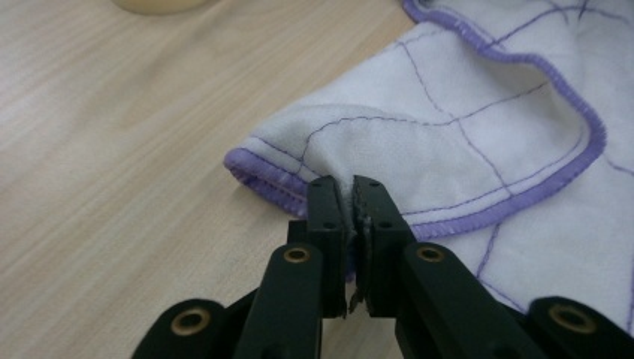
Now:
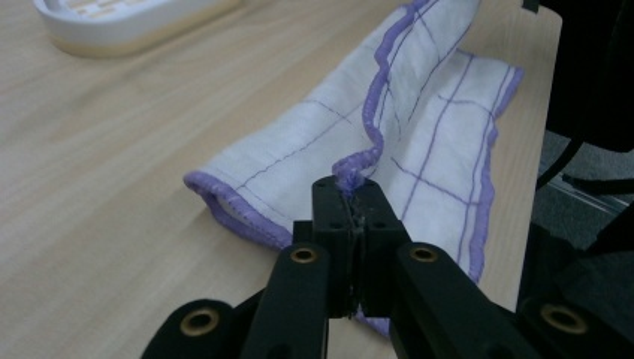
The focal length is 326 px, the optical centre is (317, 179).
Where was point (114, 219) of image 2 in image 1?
[206, 233]
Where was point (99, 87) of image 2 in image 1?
[168, 52]
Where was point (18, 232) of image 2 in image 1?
[100, 252]
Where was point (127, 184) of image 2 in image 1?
[216, 184]
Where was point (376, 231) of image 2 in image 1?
on the gripper
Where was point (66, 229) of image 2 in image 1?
[152, 248]
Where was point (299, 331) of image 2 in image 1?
on the gripper
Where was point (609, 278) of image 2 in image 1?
out of view
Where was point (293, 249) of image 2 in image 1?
on the gripper
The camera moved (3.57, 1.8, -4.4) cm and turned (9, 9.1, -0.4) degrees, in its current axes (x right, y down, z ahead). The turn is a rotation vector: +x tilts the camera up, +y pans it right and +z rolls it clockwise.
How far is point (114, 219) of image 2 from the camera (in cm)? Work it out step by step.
In image 1: (206, 233)
Lens distortion: small
With the camera's turn undone = (206, 233) rotated by (-9, -9.1, 0.4) degrees = (137, 293)
Shift in y = 293 - 219 = 74 px
Pixels from centre = 293 - 179 = 114 px
Depth = (focal length * move down - pixels from centre * move ahead) / shift = (326 * 1.8 - 114 * (-4.4)) / 74 = (586.8 - (-501.6)) / 74 = 1088.4 / 74 = 14.7 cm
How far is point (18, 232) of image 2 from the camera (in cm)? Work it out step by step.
In image 1: (100, 252)
Lens distortion: small
With the camera's turn undone = (100, 252) rotated by (-9, -9.1, 0.4) degrees = (-1, 321)
Shift in y = 321 - 232 = 89 px
Pixels from centre = 321 - 179 = 142 px
Depth = (focal length * move down - pixels from centre * move ahead) / shift = (326 * 1.8 - 142 * (-4.4)) / 89 = (586.8 - (-624.8)) / 89 = 1211.6 / 89 = 13.6 cm
